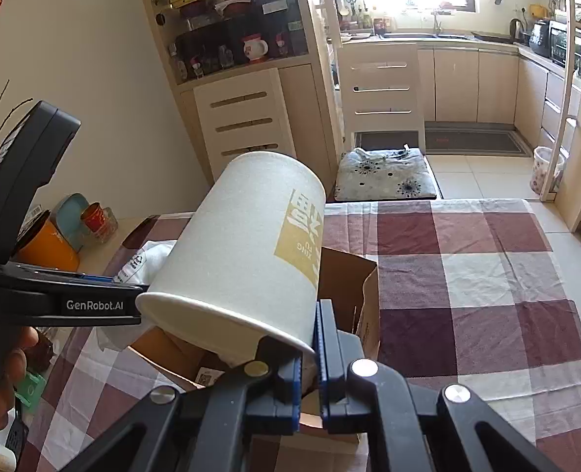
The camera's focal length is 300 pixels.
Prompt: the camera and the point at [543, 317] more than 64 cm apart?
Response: no

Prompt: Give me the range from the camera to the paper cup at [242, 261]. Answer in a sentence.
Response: The paper cup at [242, 261] is at a depth of 9.5 cm.

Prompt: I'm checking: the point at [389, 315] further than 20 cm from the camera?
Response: yes

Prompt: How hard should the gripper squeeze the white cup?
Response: lightly, so it doesn't crush

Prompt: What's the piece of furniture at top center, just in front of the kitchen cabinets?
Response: a chair with a slatted back

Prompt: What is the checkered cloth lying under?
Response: the cardboard box

